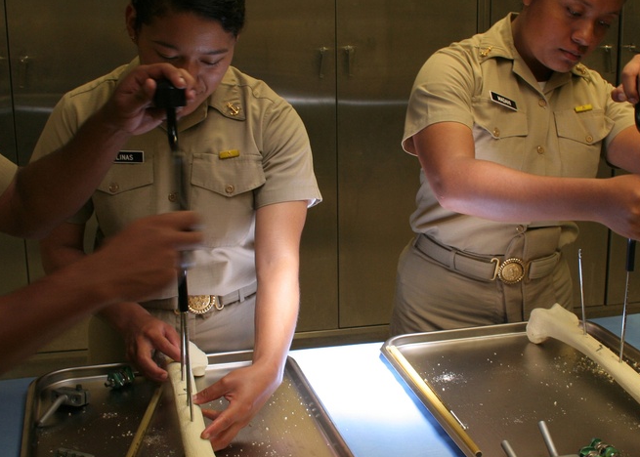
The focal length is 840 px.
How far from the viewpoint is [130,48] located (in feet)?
11.0

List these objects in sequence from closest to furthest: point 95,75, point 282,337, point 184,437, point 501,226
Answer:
point 184,437
point 282,337
point 501,226
point 95,75

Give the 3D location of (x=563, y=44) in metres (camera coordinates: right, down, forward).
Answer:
(0.53, -0.40, 1.80)

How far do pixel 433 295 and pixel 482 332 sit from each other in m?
0.25

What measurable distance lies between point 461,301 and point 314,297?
1.88 metres

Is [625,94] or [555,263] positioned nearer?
[625,94]

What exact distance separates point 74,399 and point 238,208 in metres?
0.53

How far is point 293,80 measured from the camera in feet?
11.6

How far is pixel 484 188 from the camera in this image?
5.50ft

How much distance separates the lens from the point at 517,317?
193 cm

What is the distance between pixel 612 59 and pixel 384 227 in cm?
132

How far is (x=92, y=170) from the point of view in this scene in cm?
148

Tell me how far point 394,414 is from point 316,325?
2.36m

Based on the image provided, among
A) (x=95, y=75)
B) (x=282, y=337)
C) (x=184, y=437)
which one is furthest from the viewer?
(x=95, y=75)

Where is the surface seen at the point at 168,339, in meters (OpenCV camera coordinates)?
(-0.28, 0.21, 1.55)

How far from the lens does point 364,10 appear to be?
11.6 ft

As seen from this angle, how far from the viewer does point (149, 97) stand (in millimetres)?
1414

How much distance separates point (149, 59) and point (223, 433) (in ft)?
2.36

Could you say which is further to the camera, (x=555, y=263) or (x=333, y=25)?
(x=333, y=25)

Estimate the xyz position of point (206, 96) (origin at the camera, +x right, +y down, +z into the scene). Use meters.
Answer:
(-0.23, -0.27, 1.71)

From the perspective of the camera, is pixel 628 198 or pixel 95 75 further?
pixel 95 75

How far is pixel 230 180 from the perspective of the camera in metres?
1.74

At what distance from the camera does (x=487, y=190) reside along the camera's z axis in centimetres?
167
